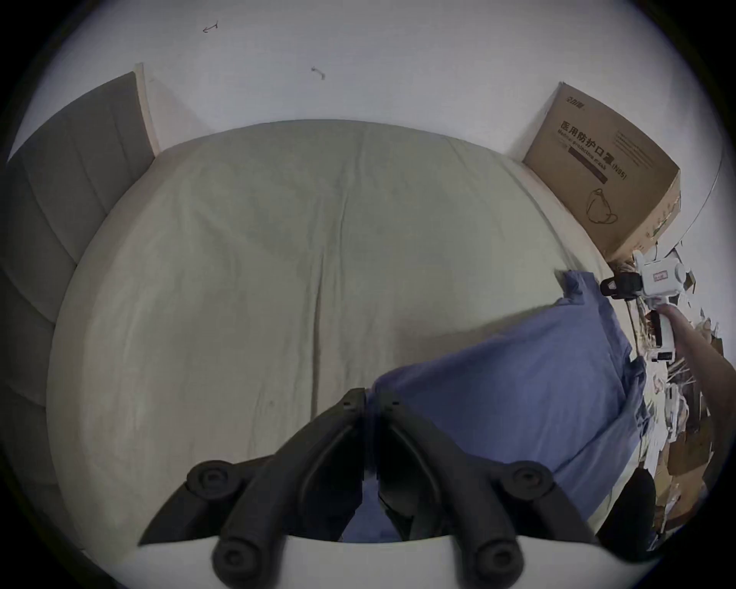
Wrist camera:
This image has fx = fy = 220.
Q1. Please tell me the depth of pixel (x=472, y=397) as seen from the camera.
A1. roughly 0.174m

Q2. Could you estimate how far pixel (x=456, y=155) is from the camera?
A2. roughly 0.507m

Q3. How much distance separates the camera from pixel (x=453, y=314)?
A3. roughly 0.223m

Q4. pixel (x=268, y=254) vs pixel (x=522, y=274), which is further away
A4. pixel (x=522, y=274)

